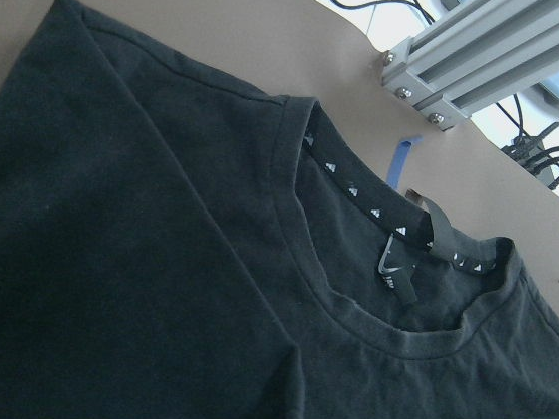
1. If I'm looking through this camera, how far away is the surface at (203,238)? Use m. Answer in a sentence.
The z-distance from the camera to the surface at (203,238) is 0.213 meters.
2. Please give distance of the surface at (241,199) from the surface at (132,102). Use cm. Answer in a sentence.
The distance from the surface at (241,199) to the surface at (132,102) is 7.1 centimeters.
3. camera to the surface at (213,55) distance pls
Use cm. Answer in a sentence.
The surface at (213,55) lies at roughly 26.1 centimeters from the camera.
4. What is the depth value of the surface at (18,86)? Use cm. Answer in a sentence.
Looking through the camera, the surface at (18,86) is about 19.3 centimeters away.
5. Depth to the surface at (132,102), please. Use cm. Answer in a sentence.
The estimated depth of the surface at (132,102) from the camera is 21.8 centimeters.
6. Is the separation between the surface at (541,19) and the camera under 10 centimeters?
No.
